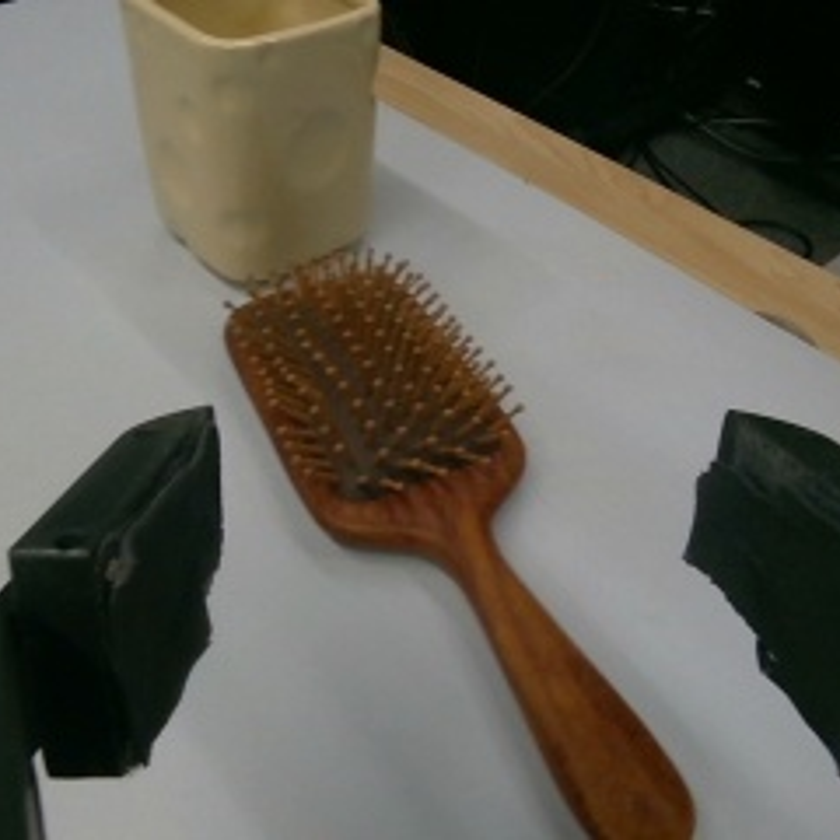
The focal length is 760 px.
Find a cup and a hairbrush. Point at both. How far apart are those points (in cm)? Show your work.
Cup: pixel (250, 131), depth ≈ 28.7 cm
Hairbrush: pixel (418, 474), depth ≈ 25.4 cm
Gap in the image plane ≈ 14.2 cm
Depth gap = 28.7 − 25.4 = 3.3 cm
Total distance = √(gap in the image plane² + depth gap²) = √(14.2² + 3.3²) = 14.6 cm
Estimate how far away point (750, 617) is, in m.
0.090
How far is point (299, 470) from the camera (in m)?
0.258
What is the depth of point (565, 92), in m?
1.549
